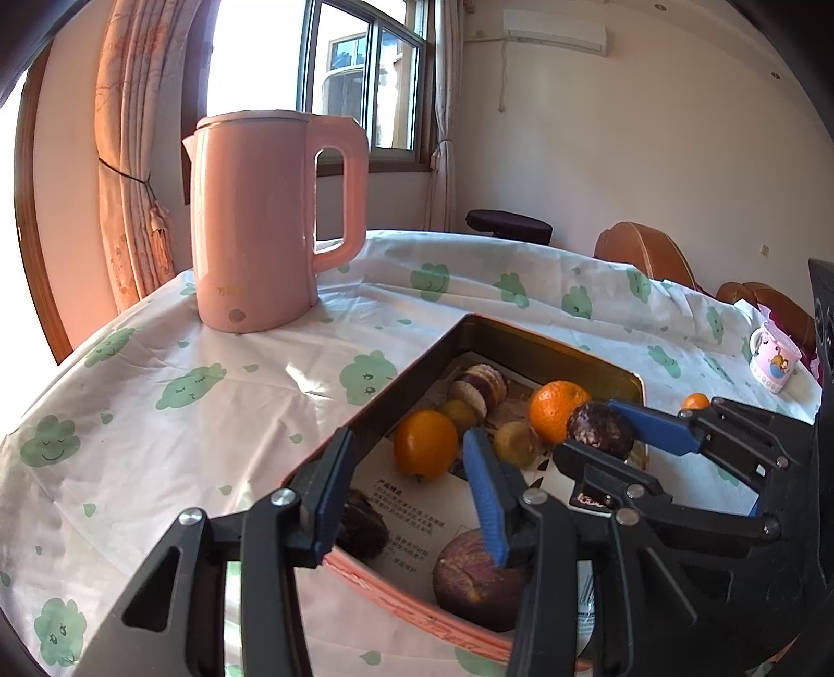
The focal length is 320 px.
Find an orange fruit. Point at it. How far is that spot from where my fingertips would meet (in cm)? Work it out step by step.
Where the fingertips would meet: at (407, 439), depth ≈ 13.1 cm
Orange fruit: at (424, 436), depth ≈ 15.9 cm
Forward = object depth - fingertip depth = 15.9 - 13.1 = 2.8 cm
Right of the fingertips ≈ 0.8 cm
Down from the fingertips ≈ 0.6 cm
Distance = sqrt(forward^2 + right^2 + down^2) = sqrt(2.8^2 + 0.8^2 + 0.6^2) = 3.0 cm
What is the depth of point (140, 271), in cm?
57.2
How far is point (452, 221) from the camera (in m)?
2.24
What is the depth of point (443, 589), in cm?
9.3
